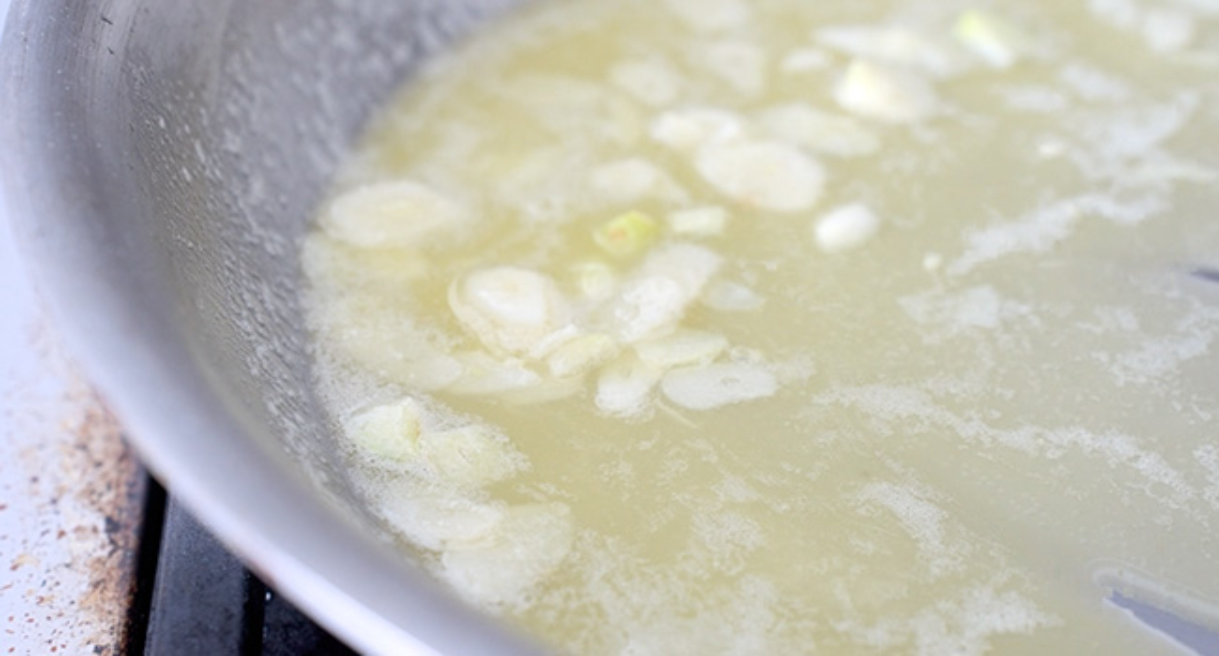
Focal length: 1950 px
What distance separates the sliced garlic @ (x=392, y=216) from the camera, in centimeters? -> 23.3 centimeters
